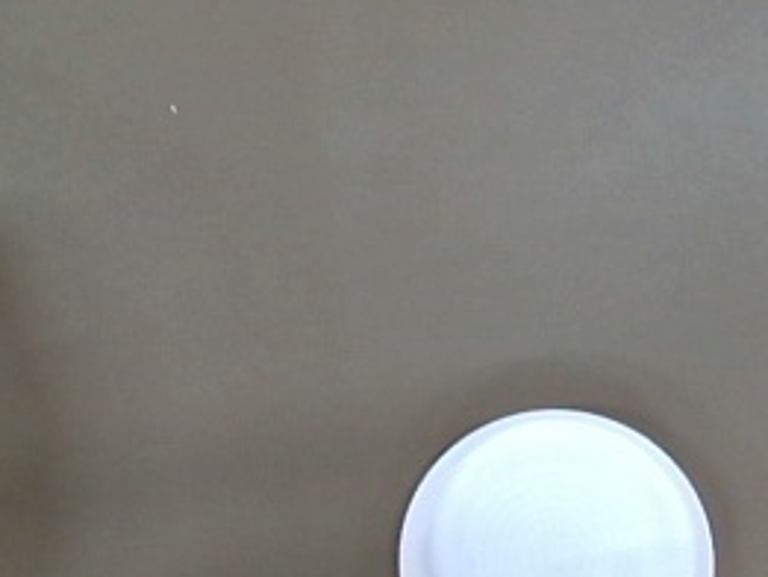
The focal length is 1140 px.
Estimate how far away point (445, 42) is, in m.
0.66
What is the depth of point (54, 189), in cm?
67.8
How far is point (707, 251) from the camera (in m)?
0.66
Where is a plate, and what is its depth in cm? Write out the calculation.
Position in the image: (551, 528)
Edge pixels: (401, 563), (713, 563)
Size in the image = 713 - 401 = 312 px
Actual size ≈ 18.3 cm
Depth = focal length * actual size / size in the image = 1140 * 18.3 / 312 = 66.9 cm
